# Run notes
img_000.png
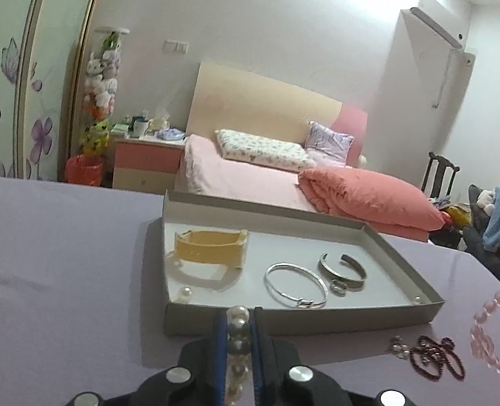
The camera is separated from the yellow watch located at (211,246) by 0.28 m.
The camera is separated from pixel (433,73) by 2.45 m.
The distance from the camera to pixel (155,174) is 1.91 m.
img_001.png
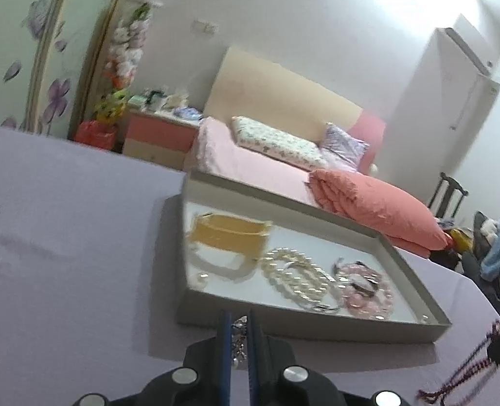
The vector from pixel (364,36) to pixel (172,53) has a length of 1.50 m.
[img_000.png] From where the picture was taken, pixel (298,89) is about 2.21 m away.
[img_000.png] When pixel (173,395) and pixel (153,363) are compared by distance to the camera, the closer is pixel (173,395).
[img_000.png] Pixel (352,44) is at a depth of 2.18 m.
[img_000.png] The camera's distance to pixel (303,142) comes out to 2.37 m.
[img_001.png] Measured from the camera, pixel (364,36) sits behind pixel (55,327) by 1.89 m.
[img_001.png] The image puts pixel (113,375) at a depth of 0.14 m.
